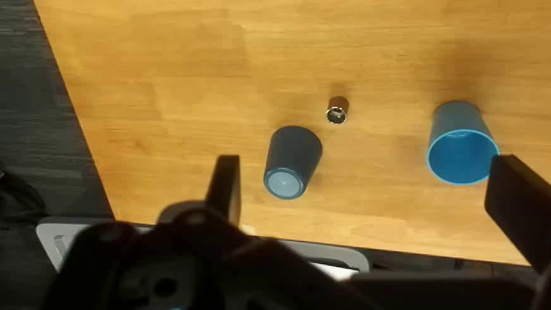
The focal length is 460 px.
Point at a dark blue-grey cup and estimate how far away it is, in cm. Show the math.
Location: (292, 160)
Edge pixels: (267, 158), (316, 167)
Size in the image = √((316 − 267)² + (167 − 158)²) = 50 px
Actual size ≈ 6.6 cm
Distance from the camera = focal length × actual size ÷ size in the image = 460 × 6.6 ÷ 50 = 60.7 cm
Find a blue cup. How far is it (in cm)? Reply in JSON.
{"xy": [463, 160], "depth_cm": 53.8}
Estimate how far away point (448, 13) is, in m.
0.520
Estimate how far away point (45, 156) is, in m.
1.934
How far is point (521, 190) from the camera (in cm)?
14.1
